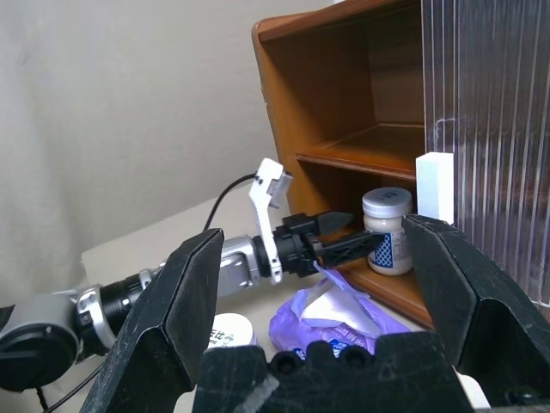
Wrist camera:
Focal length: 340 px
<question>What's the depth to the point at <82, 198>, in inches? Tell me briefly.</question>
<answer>From the viewpoint of this photo, the point at <82, 198> is 32 inches away.</answer>
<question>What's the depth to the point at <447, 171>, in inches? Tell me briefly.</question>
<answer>From the viewpoint of this photo, the point at <447, 171> is 10 inches away.</answer>
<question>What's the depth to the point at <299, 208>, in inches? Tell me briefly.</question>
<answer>From the viewpoint of this photo, the point at <299, 208> is 19 inches away.</answer>
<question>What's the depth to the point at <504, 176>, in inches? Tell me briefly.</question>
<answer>From the viewpoint of this photo, the point at <504, 176> is 9 inches away.</answer>
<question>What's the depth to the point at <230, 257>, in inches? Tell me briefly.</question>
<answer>From the viewpoint of this photo, the point at <230, 257> is 14 inches away.</answer>
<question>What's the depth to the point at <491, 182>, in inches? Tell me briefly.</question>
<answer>From the viewpoint of this photo, the point at <491, 182> is 10 inches away.</answer>
